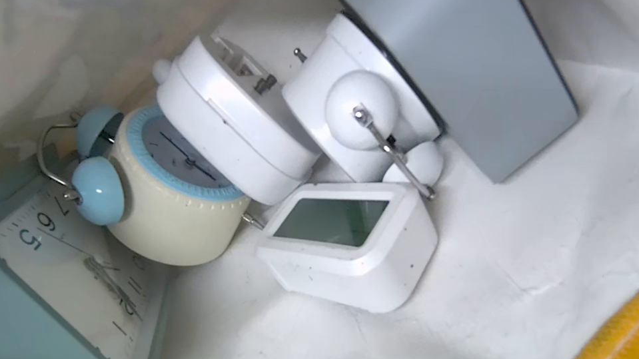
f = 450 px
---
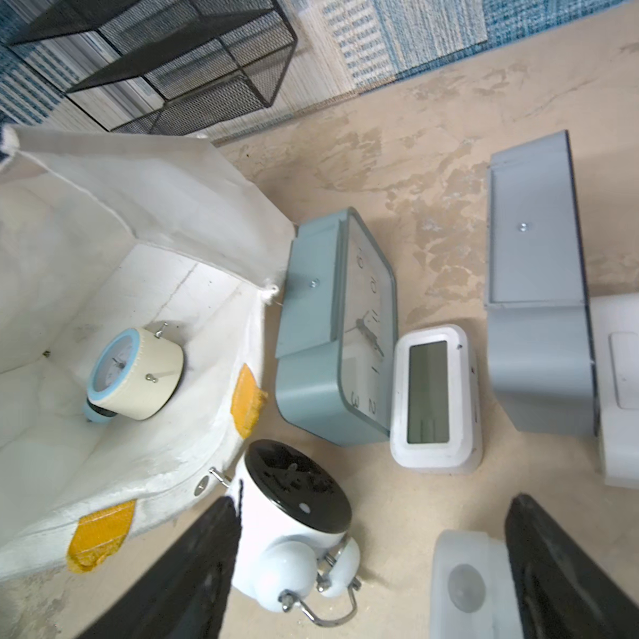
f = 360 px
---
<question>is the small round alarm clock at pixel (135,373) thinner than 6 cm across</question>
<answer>No.</answer>
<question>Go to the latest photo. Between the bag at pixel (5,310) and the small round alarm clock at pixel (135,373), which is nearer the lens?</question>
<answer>The bag.</answer>
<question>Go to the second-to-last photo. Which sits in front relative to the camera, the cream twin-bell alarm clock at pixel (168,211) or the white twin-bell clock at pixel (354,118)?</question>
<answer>The white twin-bell clock.</answer>
